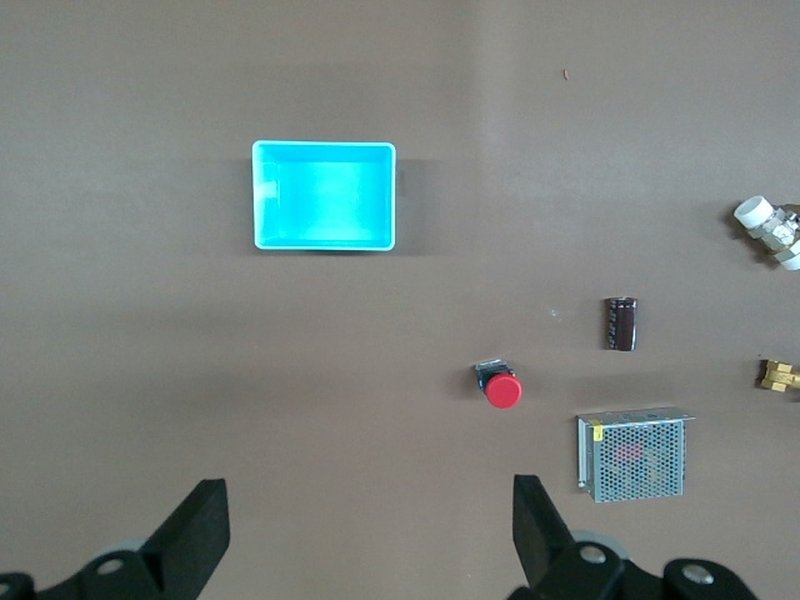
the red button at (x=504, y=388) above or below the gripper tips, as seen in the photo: above
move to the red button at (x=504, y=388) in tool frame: 11.7cm to the right; 5.8cm down; 35.2cm forward
